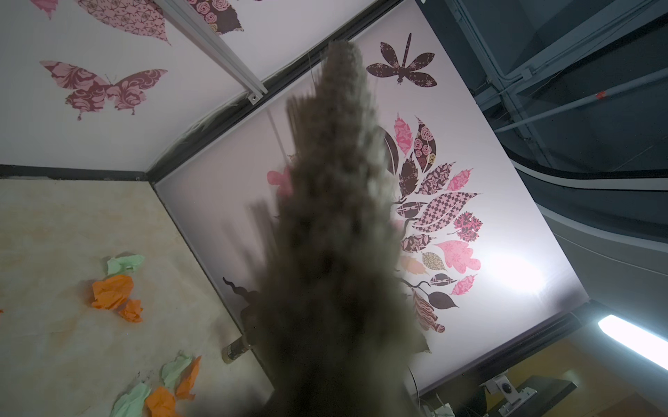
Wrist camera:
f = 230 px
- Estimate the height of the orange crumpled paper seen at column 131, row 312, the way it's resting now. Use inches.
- ~0.8 inches
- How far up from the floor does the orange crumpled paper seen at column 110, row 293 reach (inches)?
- ~0.9 inches
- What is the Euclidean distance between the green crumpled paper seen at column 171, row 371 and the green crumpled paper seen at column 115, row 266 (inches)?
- ~9.1 inches
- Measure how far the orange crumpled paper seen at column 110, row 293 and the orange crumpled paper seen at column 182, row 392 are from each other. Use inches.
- ~8.9 inches
